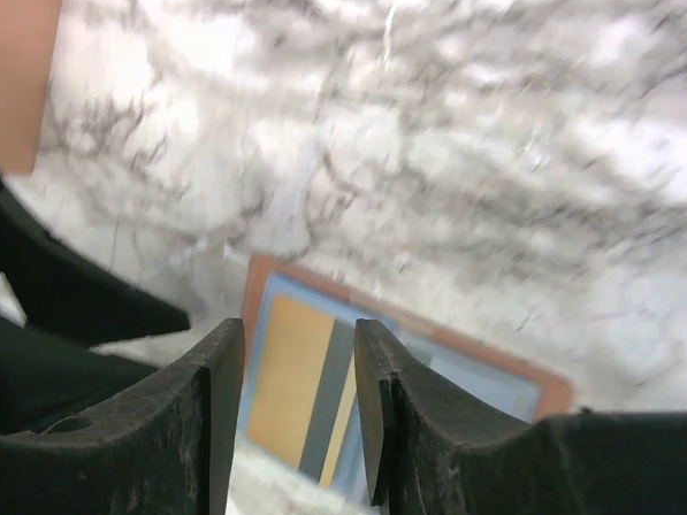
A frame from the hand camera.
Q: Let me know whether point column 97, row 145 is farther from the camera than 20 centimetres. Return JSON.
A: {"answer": true}
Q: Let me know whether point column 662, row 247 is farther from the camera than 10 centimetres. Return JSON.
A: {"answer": true}
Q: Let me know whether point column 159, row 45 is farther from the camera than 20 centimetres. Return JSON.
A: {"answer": true}
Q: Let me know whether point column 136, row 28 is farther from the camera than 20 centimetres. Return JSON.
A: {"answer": true}
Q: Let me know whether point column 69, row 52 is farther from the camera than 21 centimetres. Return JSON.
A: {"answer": true}
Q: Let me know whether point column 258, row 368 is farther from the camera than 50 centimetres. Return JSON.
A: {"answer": false}
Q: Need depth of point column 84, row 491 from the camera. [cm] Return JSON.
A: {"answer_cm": 4.9}
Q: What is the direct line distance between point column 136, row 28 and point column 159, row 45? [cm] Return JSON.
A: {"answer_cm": 2.2}
